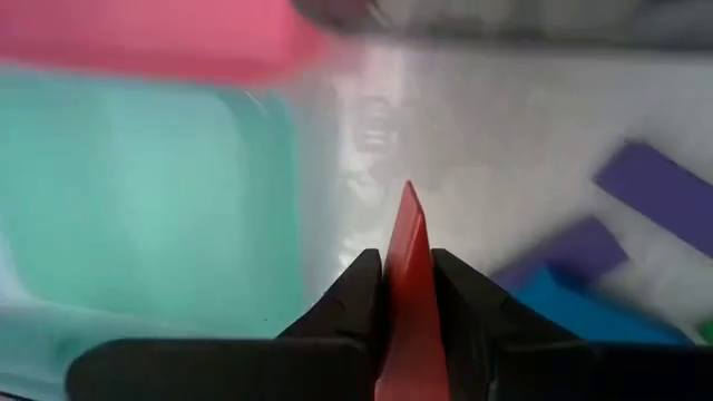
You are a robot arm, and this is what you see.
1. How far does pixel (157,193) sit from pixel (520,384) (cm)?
Approximately 24.4 centimetres
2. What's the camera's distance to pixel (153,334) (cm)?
Approximately 27.2 centimetres
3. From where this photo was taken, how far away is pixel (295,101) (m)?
Approximately 0.194 metres
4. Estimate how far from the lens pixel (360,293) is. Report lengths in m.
Approximately 0.075 metres
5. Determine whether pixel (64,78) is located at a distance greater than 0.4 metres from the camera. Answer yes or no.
No
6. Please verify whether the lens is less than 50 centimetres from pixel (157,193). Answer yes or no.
Yes
